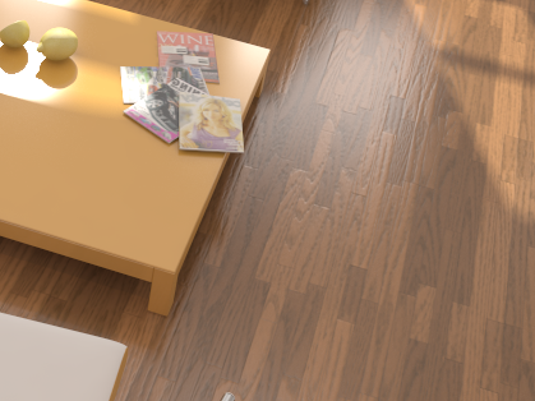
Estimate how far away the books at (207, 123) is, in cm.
305.1
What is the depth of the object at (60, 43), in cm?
319.6
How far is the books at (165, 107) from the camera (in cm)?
308.6
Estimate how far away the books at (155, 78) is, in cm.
317.5
